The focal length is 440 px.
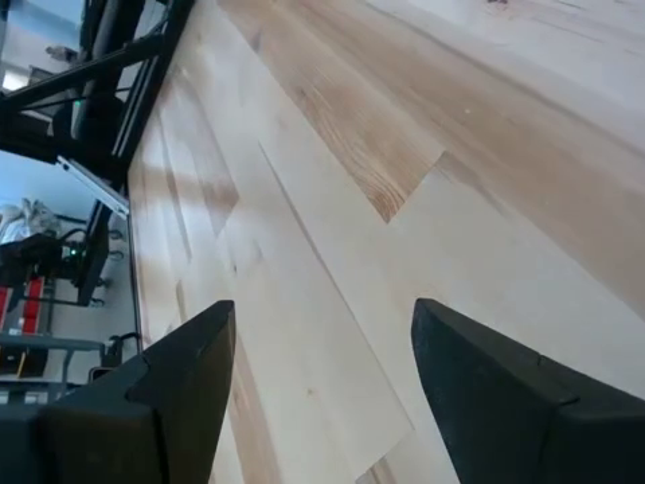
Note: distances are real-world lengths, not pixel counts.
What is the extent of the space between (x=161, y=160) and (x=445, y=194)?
46.6 cm

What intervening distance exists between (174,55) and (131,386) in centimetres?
65.8

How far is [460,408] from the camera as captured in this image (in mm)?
84

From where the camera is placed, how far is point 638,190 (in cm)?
13.2

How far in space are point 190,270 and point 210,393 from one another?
1.108ft

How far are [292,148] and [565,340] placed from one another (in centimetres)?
20.5

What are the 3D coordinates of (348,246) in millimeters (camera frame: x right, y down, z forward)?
(13, 2, 227)

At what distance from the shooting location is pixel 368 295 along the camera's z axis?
8.22 inches

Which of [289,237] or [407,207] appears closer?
[407,207]

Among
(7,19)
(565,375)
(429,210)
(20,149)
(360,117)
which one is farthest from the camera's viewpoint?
(7,19)

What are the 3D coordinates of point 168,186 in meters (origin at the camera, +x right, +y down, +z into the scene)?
(-0.188, -0.068, 0.515)

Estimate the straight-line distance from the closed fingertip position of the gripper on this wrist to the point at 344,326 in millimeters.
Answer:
111

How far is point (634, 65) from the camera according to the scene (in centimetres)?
14.0

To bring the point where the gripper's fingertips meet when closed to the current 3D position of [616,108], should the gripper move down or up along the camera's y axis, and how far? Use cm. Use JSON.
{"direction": "up", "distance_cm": 6.0}

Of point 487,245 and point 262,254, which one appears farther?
point 262,254

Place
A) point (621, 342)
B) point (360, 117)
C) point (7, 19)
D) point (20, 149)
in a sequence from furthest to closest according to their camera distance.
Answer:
point (7, 19) > point (20, 149) > point (360, 117) > point (621, 342)

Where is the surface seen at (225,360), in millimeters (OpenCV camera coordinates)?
(-21, 25, 91)

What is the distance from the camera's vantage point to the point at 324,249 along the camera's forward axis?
0.24 metres

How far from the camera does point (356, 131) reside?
24.2 centimetres

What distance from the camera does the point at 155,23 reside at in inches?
26.46

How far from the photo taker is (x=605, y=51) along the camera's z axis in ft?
0.48

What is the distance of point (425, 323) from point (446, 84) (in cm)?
13.6

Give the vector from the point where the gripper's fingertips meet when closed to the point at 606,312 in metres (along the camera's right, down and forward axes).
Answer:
(0.081, 0.001, 0.022)

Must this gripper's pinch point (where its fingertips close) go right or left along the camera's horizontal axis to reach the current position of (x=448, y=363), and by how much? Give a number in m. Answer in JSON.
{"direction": "right", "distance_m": 0.025}

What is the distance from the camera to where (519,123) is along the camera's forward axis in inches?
6.52

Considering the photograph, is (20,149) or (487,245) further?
(20,149)

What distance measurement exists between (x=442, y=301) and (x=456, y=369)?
9.3cm
